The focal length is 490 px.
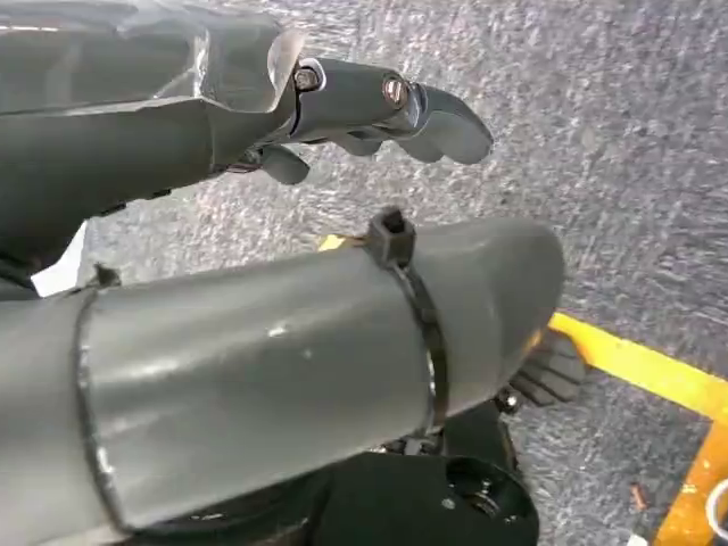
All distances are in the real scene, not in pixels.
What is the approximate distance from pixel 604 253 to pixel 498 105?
0.712 ft

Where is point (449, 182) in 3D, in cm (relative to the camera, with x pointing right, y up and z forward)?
(11.2, 11.7, 63.2)

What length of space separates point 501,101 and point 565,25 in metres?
0.10

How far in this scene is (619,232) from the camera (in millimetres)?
532

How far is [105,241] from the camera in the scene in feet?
3.37

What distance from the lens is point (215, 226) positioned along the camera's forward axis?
861 millimetres

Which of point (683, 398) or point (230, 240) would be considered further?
point (230, 240)

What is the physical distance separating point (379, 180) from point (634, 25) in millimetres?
346

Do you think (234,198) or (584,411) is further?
(234,198)

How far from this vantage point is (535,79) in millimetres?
567

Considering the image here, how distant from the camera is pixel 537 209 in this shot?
0.58 m

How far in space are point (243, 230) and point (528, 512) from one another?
2.203ft

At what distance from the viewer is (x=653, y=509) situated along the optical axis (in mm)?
529

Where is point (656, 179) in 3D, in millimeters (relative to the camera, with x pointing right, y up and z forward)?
(311, 100, 510)

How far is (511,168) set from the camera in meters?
0.59

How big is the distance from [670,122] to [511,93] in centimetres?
17.5

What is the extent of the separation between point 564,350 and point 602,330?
0.155 ft

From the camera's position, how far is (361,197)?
70.4 cm

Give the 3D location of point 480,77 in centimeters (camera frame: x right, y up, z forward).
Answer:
(14.5, 24.2, 60.2)

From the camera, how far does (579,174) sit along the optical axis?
0.55 m
